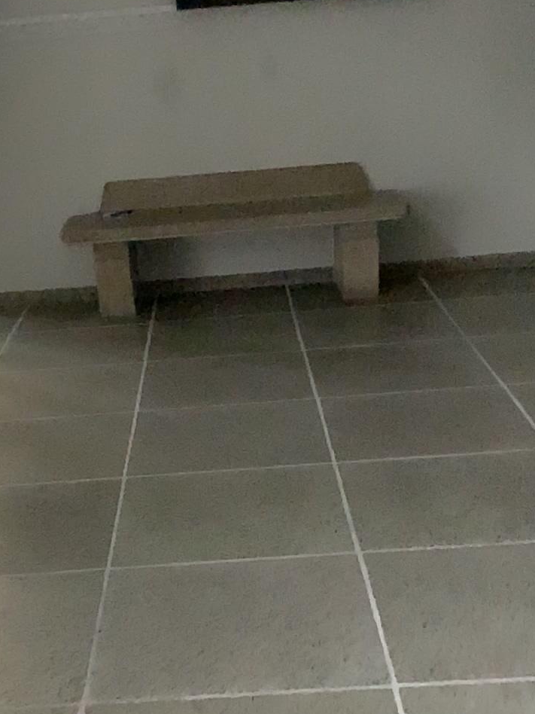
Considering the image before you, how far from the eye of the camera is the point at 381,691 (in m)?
2.57

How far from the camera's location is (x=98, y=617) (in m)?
2.96

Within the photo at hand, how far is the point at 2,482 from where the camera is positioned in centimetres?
389

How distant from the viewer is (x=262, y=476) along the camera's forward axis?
3.83 m

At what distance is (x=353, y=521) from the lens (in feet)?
11.3

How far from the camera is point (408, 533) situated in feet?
11.0

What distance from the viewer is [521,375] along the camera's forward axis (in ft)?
15.3

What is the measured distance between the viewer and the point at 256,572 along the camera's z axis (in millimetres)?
3169

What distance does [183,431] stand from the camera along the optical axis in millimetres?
4278
